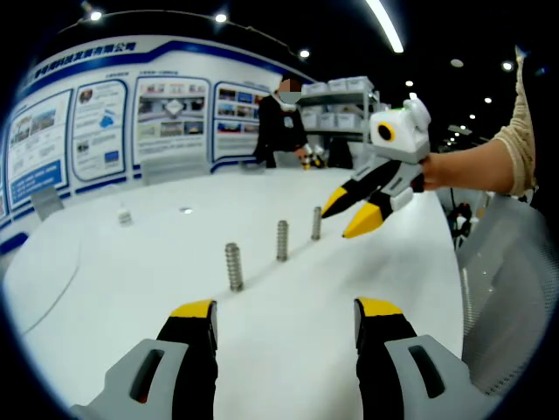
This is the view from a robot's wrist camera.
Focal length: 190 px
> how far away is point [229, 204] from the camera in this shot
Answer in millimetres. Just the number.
506
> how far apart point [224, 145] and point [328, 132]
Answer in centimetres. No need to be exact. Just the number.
149
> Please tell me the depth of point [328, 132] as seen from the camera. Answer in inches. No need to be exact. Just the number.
97
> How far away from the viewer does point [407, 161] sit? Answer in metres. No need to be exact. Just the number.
0.19
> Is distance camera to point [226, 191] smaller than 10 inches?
no
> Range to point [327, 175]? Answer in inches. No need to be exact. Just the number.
46
